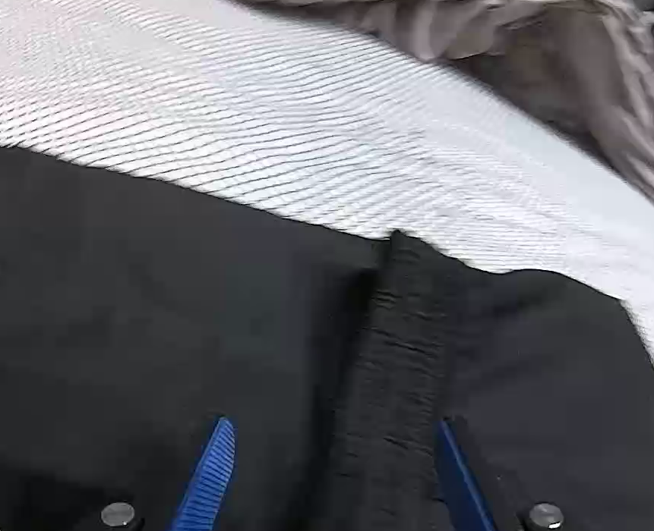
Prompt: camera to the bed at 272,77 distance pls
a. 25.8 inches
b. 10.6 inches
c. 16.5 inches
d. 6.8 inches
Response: c

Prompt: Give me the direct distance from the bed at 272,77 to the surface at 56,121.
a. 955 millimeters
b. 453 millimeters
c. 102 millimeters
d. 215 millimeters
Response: d

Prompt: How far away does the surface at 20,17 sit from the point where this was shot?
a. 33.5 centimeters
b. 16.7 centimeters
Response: a

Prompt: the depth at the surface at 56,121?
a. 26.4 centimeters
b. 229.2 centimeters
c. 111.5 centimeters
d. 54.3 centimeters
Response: a

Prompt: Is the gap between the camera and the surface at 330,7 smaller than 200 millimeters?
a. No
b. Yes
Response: a

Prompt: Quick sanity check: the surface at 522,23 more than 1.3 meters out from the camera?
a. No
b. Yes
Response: a

